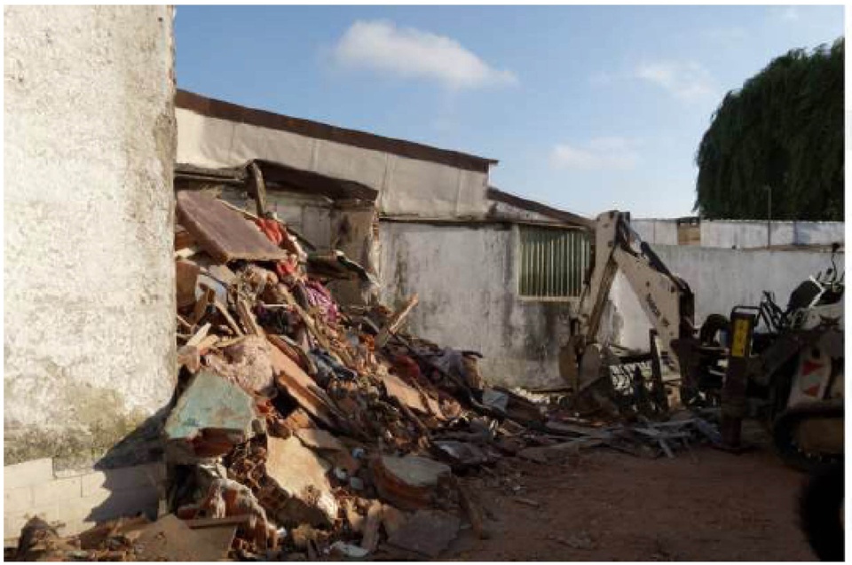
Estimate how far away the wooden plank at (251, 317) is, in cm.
677.0
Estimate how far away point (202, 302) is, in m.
6.426
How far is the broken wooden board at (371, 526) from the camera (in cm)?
479.3
